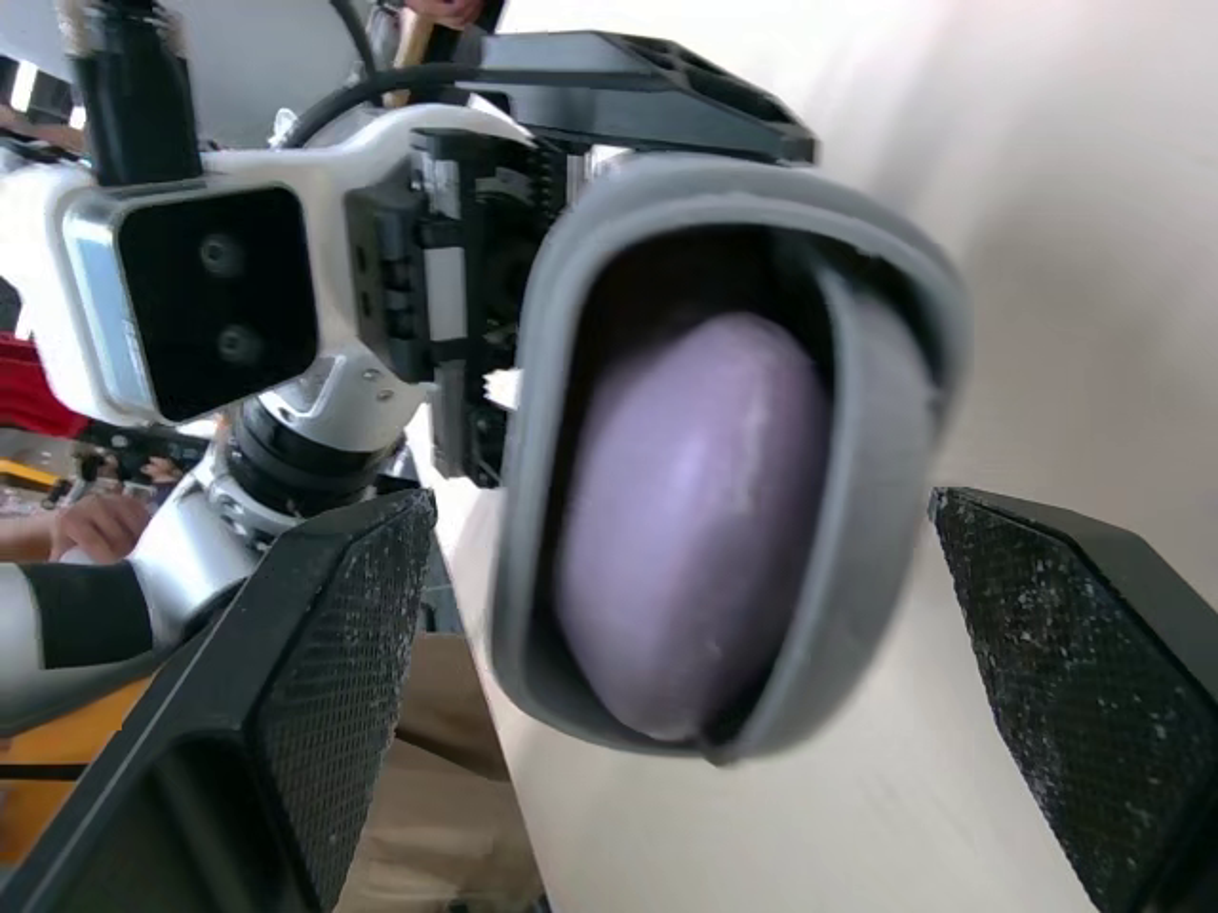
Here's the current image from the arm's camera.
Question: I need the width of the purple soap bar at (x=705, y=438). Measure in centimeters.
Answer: 2.3 centimeters, roughly.

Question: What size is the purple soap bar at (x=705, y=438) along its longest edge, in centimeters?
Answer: Around 4.0 centimeters long.

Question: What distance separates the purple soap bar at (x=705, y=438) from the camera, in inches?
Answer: It's 2.4 inches away.

